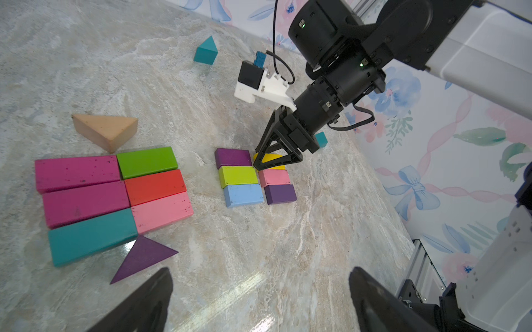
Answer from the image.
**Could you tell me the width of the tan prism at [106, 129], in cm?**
Probably around 3.5 centimeters.

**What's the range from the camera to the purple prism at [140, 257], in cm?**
The camera is 17.4 centimeters from the purple prism at [140, 257].

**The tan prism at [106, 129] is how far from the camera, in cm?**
19.9 centimeters, roughly.

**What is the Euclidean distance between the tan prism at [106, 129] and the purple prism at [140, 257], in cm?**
Estimated: 13.2 centimeters.

